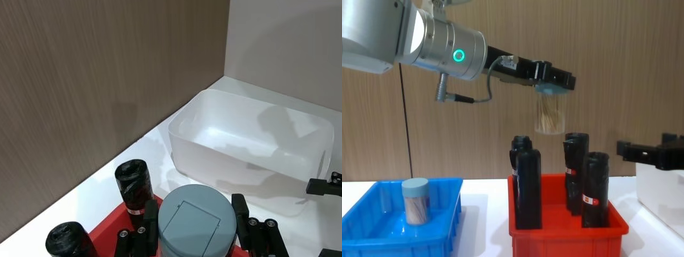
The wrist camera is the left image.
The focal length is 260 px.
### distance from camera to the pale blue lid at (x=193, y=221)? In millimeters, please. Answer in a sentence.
The pale blue lid at (x=193, y=221) is at a depth of 165 millimeters.

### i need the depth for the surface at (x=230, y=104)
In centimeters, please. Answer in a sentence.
The surface at (x=230, y=104) sits 61.4 centimeters from the camera.

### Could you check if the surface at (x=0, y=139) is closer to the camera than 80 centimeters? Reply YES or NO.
YES

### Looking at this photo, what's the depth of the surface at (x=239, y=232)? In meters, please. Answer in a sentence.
The surface at (x=239, y=232) appears at a camera distance of 0.157 meters.

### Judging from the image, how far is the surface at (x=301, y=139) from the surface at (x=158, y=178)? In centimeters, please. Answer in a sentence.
The straight-line distance between the surface at (x=301, y=139) and the surface at (x=158, y=178) is 33.3 centimeters.

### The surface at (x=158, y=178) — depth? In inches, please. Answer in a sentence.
Seen from the camera, the surface at (x=158, y=178) lies at a depth of 22.3 inches.

